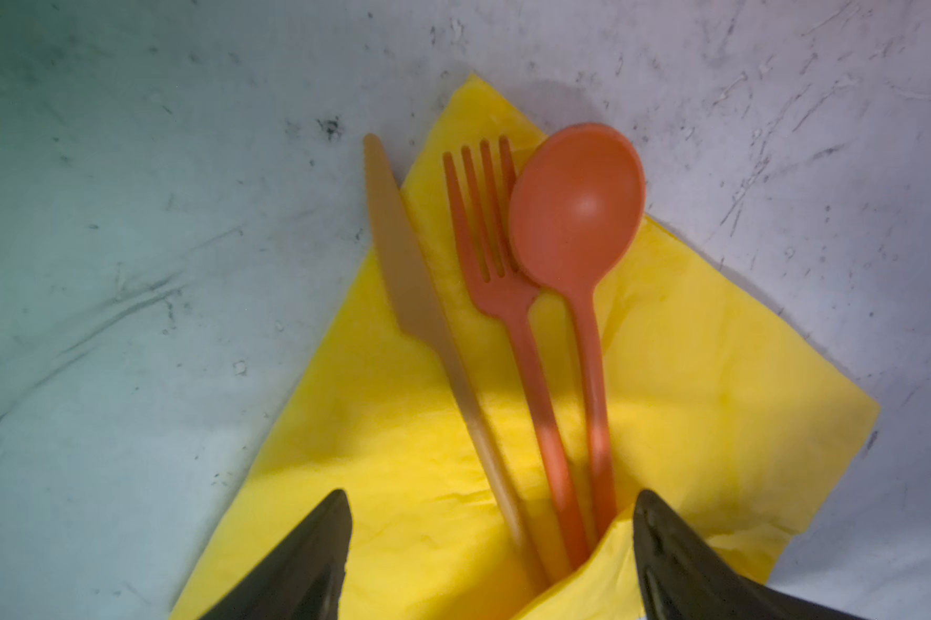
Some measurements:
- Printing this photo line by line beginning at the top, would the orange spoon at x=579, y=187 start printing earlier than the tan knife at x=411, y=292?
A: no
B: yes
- B
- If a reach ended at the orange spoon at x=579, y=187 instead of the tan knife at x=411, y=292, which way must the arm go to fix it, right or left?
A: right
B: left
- B
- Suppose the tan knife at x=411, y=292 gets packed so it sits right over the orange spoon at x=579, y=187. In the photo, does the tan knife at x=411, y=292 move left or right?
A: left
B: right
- B
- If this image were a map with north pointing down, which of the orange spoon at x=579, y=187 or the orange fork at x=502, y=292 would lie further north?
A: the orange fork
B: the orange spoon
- A
